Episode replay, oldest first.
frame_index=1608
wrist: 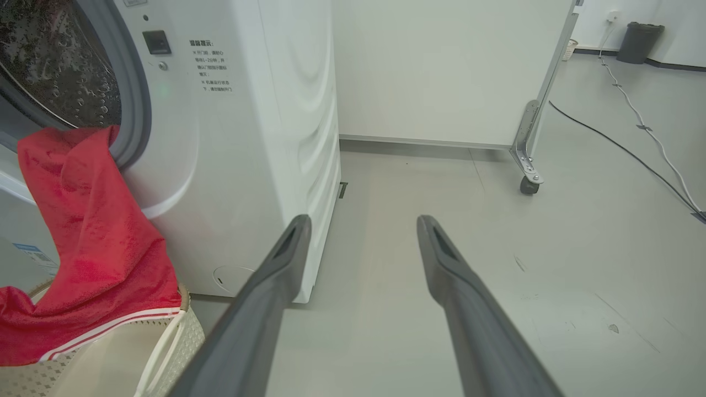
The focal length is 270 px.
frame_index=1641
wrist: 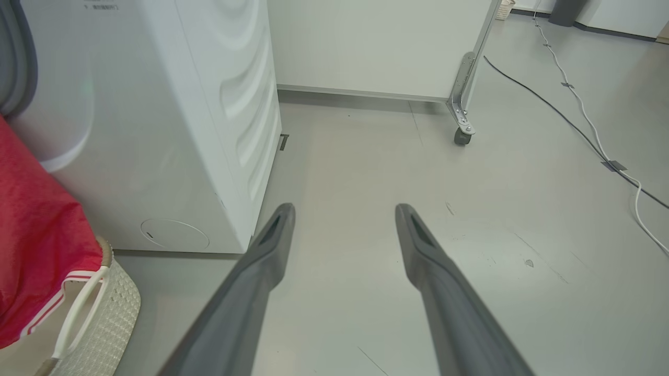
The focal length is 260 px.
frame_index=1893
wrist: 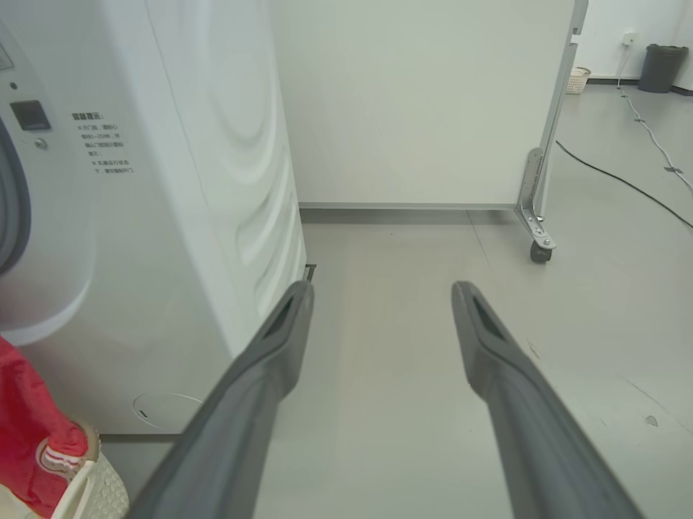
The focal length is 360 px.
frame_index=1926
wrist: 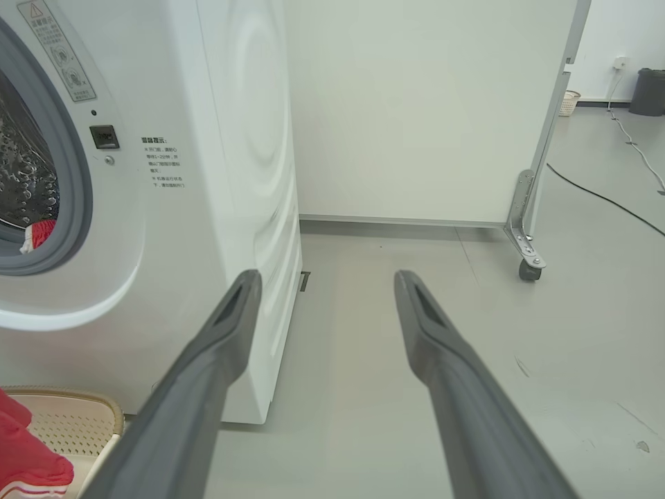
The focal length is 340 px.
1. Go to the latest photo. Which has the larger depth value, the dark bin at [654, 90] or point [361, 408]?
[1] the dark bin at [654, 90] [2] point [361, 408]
1
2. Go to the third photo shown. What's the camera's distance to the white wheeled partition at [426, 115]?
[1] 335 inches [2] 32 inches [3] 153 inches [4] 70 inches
2
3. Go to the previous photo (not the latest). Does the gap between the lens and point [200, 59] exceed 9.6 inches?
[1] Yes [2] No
1
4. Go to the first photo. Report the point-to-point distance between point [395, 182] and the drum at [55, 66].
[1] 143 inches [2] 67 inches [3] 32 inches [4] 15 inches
3
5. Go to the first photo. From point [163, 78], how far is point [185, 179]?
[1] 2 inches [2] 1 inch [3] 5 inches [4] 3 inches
3
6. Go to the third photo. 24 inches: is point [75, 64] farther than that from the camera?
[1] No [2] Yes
1
